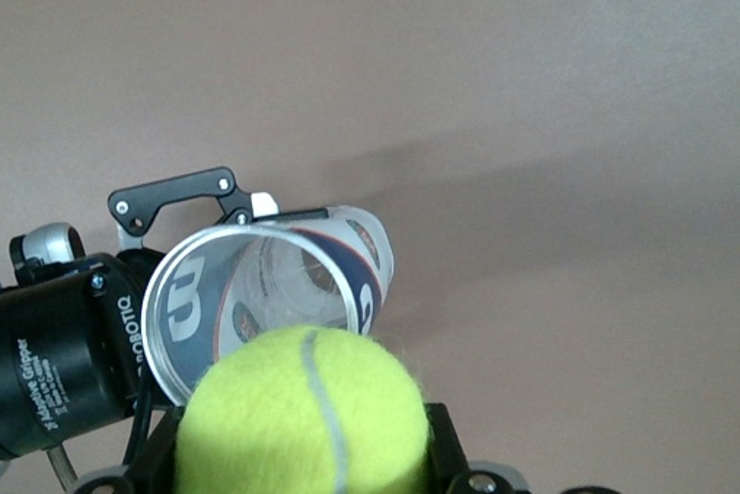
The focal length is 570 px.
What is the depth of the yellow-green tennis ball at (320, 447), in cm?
13.4
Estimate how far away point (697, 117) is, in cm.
38.2
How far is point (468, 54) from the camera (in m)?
0.40
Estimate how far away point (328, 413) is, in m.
0.13
